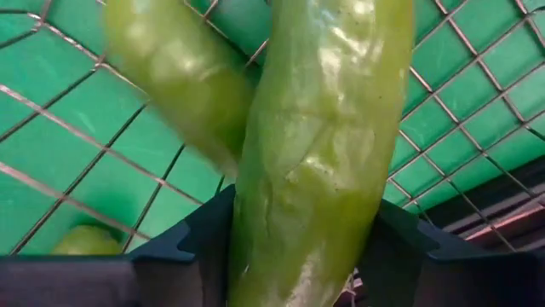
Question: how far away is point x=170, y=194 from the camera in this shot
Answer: 19.9cm

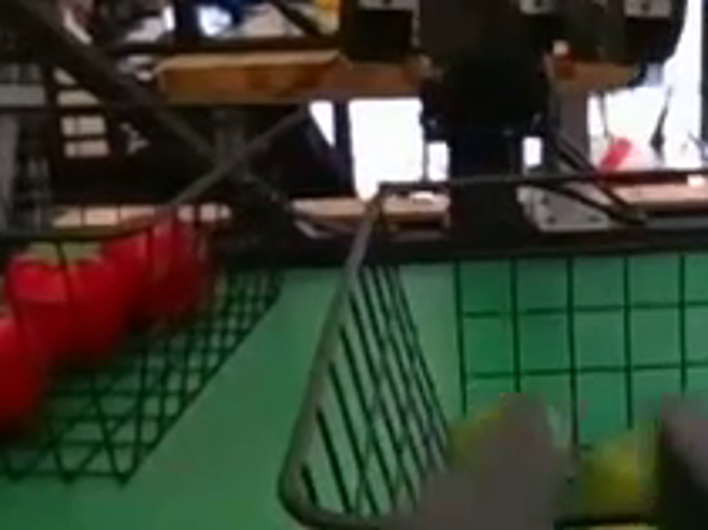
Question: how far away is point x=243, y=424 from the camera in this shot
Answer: 55.2cm

